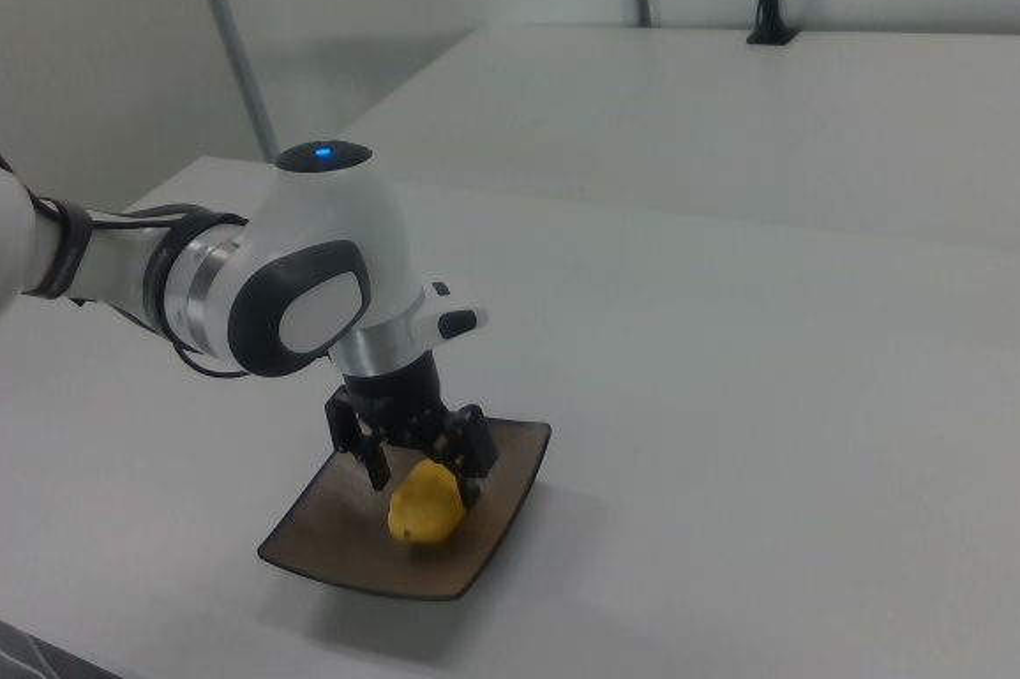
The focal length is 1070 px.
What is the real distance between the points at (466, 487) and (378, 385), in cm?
13.9
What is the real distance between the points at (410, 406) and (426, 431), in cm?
4.1
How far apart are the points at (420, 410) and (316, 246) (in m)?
0.193
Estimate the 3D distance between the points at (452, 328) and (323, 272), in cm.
14.9
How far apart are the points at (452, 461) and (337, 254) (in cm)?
24.3
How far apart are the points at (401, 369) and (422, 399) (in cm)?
3.3
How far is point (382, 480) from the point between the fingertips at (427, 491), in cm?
4.5
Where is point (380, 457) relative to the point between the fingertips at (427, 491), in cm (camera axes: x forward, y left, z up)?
0.5, 4.3, 2.9
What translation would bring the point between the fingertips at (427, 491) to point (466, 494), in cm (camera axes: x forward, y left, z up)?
-3.7, -3.7, 0.5
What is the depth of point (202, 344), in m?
0.733
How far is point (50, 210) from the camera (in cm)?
68.7
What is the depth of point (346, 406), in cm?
92.0
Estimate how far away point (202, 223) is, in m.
0.767
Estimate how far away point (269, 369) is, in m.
0.725
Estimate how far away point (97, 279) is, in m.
0.729
